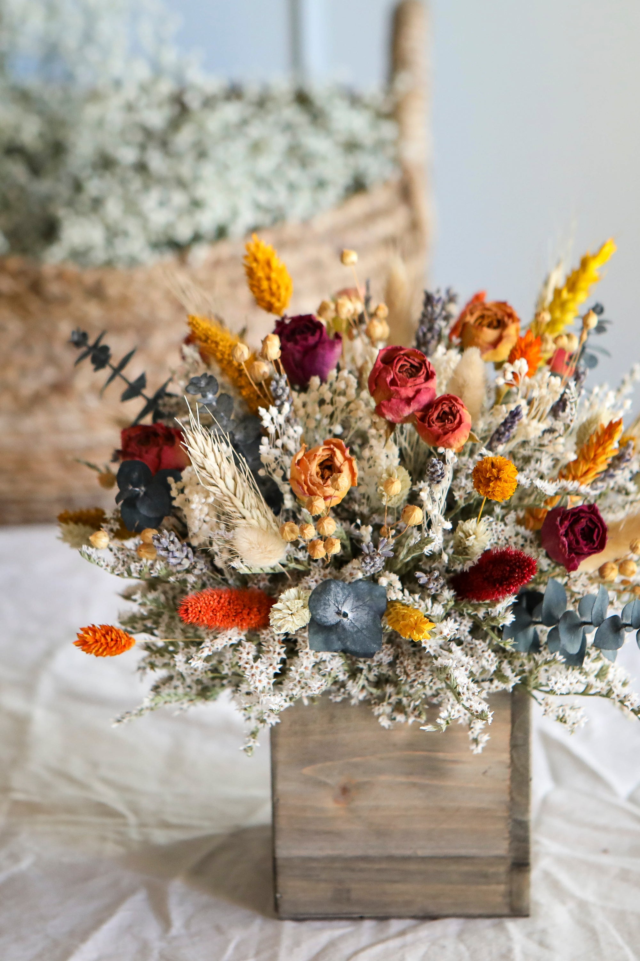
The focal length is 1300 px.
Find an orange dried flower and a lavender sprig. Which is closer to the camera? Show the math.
Orange dried flower: at (228, 608), depth ≈ 59.3 cm
Lavender sprig: at (434, 319), depth ≈ 65.3 cm
Depths: 59.3 < 65.3
Closer: orange dried flower
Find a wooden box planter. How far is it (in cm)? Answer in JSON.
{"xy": [400, 816], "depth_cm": 65.8}
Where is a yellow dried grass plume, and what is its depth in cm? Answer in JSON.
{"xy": [576, 289], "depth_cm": 65.1}
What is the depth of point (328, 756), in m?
0.650
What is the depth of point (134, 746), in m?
0.849
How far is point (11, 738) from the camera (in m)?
0.853
